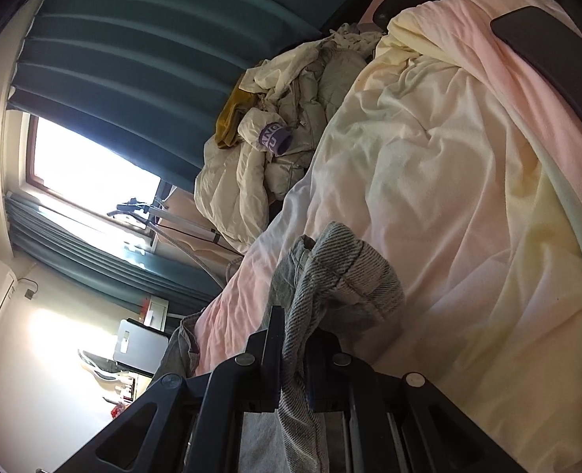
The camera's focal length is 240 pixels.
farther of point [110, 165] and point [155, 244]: Point [155, 244].
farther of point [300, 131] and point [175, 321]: Point [175, 321].
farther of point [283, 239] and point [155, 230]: Point [155, 230].
